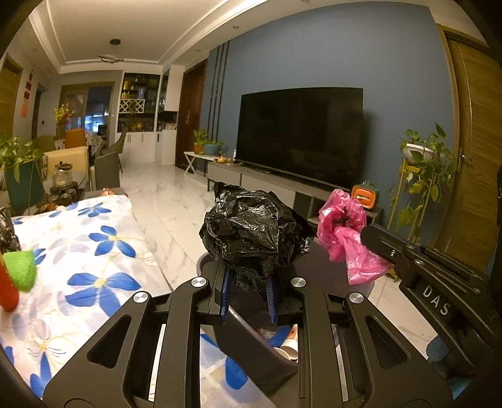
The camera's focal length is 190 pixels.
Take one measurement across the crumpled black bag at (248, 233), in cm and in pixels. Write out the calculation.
True span ≈ 4.4 cm
Edges: (214, 204), (286, 265)
Span in pixels = √((286 − 214)² + (265 − 204)²) = 94 px
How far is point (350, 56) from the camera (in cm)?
118.0
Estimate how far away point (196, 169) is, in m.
3.298
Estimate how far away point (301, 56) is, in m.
1.545
